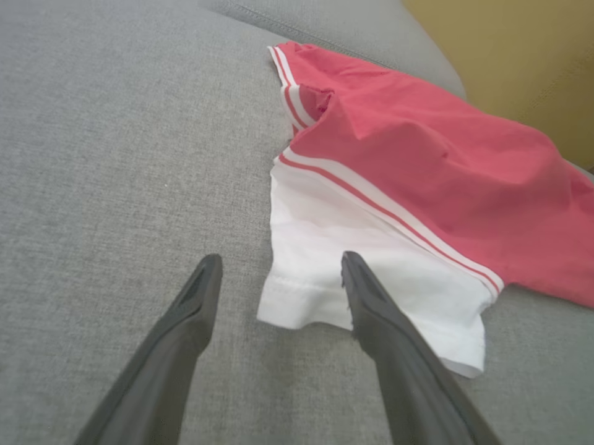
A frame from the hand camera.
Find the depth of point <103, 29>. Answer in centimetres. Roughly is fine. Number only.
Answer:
21
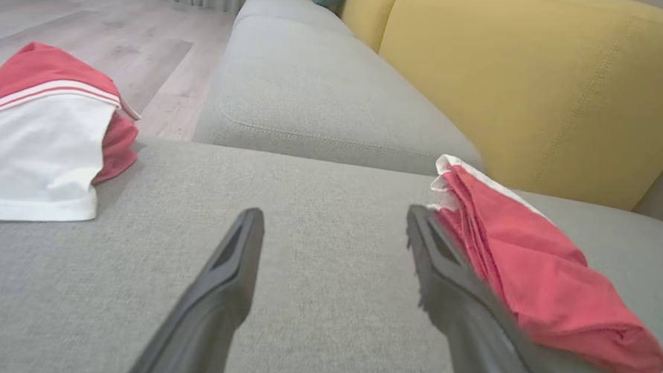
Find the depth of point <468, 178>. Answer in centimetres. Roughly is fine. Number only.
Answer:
29
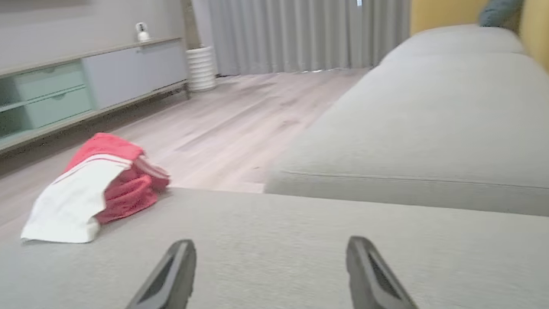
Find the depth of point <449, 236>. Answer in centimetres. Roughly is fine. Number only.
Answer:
33
